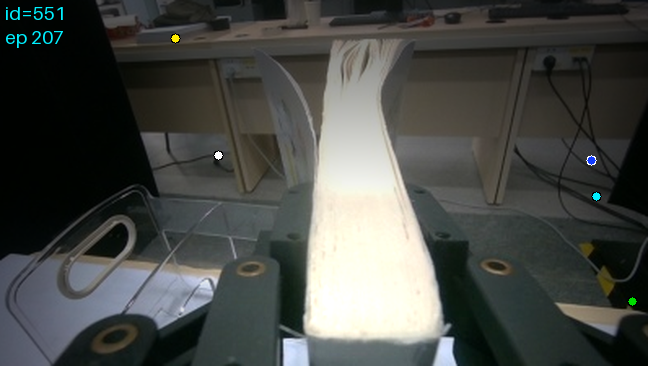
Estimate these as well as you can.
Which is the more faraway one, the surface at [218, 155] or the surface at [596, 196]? The surface at [218, 155] is the more distant one.
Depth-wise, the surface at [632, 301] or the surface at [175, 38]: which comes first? The closer one is the surface at [632, 301].
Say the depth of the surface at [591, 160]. Its depth is about 1.64 meters.
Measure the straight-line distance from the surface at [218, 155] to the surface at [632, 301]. Estimated: 1.97 meters.
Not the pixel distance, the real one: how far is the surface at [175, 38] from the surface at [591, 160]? I get 1.95 meters.
